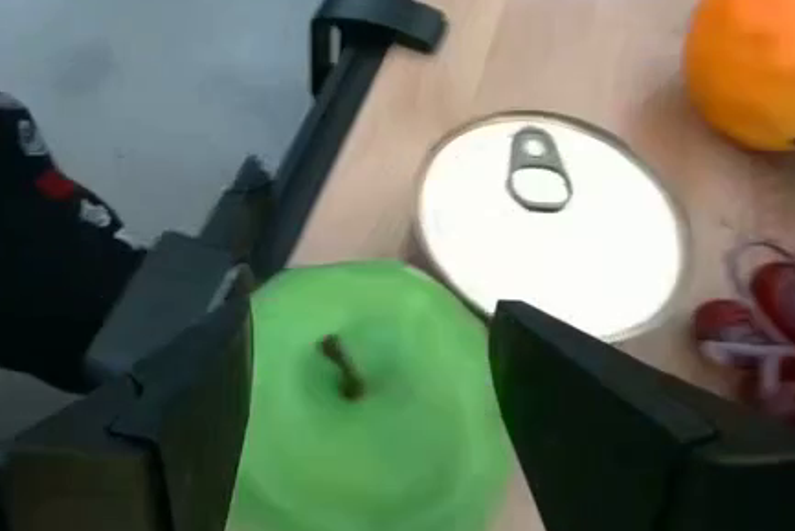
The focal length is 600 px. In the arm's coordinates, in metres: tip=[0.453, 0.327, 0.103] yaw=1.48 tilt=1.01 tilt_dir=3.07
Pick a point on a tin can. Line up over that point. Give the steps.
Tin can: at (551, 226)
Going straight down, the gripper lands at: (361, 367)
Error right in the picture: about 0.060 m
Error up in the picture: about 0.055 m
Picture right, in the arm's axes = (cos(yaw), sin(yaw)) = (cos(1.48), sin(1.48)) = (0.091, 0.996)
Picture up, in the arm's axes = (-sin(yaw), cos(yaw)) = (-0.996, 0.091)
Move = error right * picture right + error up * picture up = 0.060 * (0.091, 0.996) + 0.055 * (-0.996, 0.091) = (-0.049, 0.065) m
Goal = tip + move = (0.453, 0.327) + (-0.049, 0.065) = (0.404, 0.392) m
Length of the move = sqrt((-0.049)^2 + 0.065^2) = 0.081 m
Lined up before the move (within 0.02 m)? 0.081 >= 0.02, so no
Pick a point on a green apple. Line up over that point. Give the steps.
Green apple: at (362, 401)
Going straight down, the gripper lands at: (361, 367)
Error right in the picture: about 0.000 m
Error up in the picture: about -0.007 m
Picture right, in the arm's axes = (cos(yaw), sin(yaw)) = (cos(1.48), sin(1.48)) = (0.091, 0.996)
Picture up, in the arm's axes = (-sin(yaw), cos(yaw)) = (-0.996, 0.091)
Move = error right * picture right + error up * picture up = 0.000 * (0.091, 0.996) + (-0.007) * (-0.996, 0.091) = (0.007, -0.001) m
Goal = tip + move = (0.453, 0.327) + (0.007, -0.001) = (0.460, 0.326) m
Length of the move = sqrt(0.007^2 + (-0.001)^2) = 0.007 m
Lined up before the move (within 0.02 m)? 0.007 < 0.02, so yes
